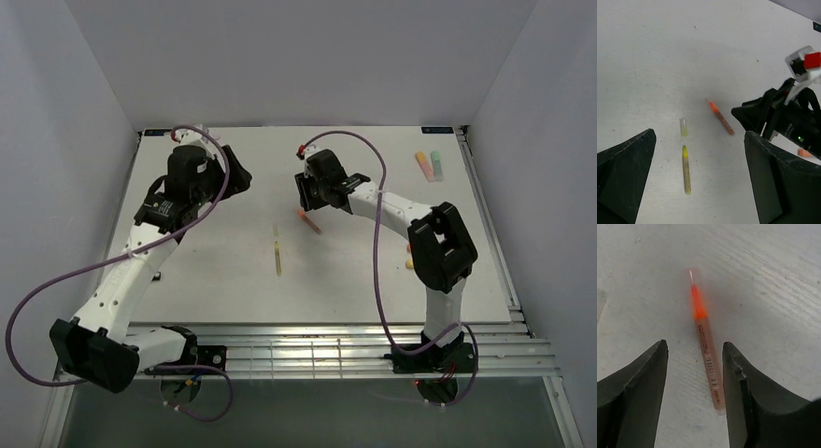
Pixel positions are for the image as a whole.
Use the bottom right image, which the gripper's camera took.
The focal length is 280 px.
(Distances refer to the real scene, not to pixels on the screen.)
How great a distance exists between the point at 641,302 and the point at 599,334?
0.155ft

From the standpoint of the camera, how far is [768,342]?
22.5 cm

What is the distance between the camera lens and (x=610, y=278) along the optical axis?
0.750 ft

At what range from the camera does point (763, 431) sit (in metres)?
0.05

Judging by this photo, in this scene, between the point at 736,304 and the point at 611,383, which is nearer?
the point at 611,383

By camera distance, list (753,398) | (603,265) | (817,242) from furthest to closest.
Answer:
(603,265)
(817,242)
(753,398)

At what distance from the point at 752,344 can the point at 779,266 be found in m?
0.07

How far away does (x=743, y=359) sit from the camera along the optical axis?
117mm

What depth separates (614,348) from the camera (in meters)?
0.24

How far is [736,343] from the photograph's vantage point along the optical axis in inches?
8.98

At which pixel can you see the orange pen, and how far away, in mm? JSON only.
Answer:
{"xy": [707, 348], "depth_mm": 221}

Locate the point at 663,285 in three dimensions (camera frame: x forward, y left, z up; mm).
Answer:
(225, 37, 41)

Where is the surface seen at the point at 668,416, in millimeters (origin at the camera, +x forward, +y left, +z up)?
(246, 35, -69)

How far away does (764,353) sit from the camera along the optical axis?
22.7cm

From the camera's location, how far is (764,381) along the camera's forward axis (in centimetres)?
9.4

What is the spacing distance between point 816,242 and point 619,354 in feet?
0.60

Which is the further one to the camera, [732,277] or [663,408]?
[663,408]

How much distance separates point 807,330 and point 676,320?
105mm
